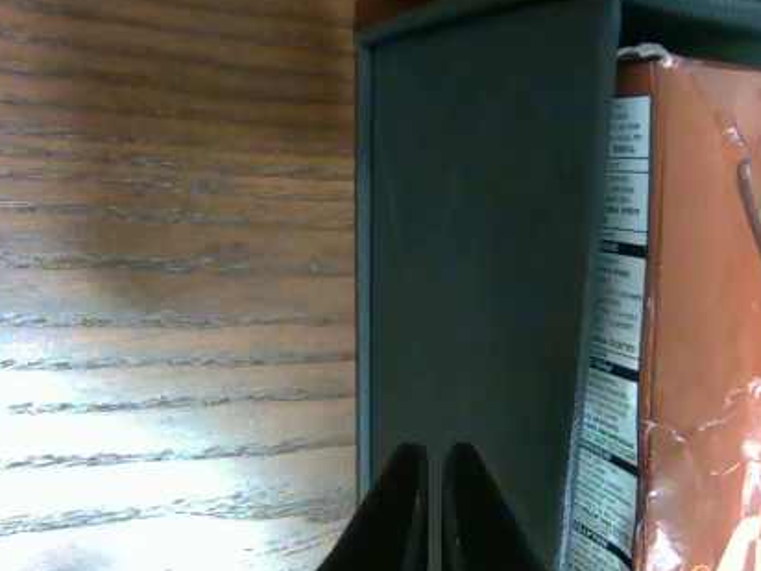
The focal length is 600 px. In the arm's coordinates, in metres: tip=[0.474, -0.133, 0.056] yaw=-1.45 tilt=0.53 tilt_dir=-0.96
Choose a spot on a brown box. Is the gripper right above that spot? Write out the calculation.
Brown box: pixel (752, 194)
Where the gripper would land: (309, 343)
Offset right in the image ≈ 0.037 m
Offset up in the image ≈ 0.045 m
Image right, in the arm's axes = (cos(yaw), sin(yaw)) = (cos(-1.45), sin(-1.45)) = (0.121, -0.993)
Image up, in the arm's axes = (-sin(yaw), cos(yaw)) = (0.993, 0.121)
Move = offset right × image right + offset up × image up = 0.037 × (0.121, -0.993) + 0.045 × (0.993, 0.121) = (0.049, -0.031) m
Target = tip + move = (0.474, -0.133) + (0.049, -0.031) = (0.523, -0.164) m
Distance to move = √(0.049² + (-0.031)²) = 0.058 m
Lined up (within 0.02 m)? 0.058 ≥ 0.02, so no
